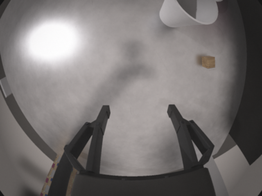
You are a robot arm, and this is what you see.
Relative to the camera, the spot at pixel (100,28) sits at a depth of 17.9 centimetres.
Relative to the camera, the block at (208,61) sits at a depth of 18.2 centimetres.
Relative to the camera, the cup at (180,17) sits at a depth of 10.0 centimetres.
